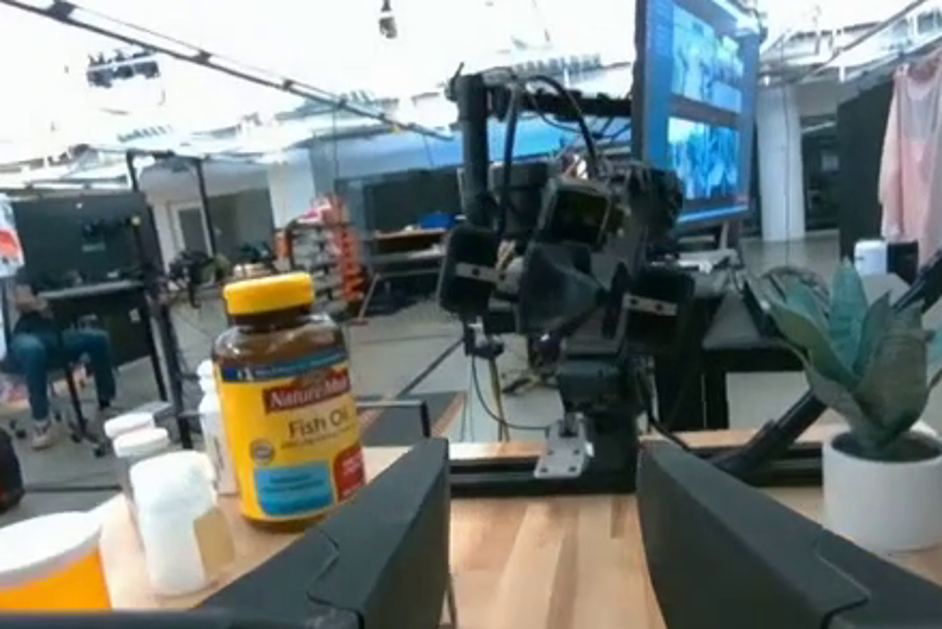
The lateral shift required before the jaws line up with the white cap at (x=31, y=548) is 0.164 m to the left.
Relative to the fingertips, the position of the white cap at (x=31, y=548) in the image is lower.
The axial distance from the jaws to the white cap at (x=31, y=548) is 0.100 m.
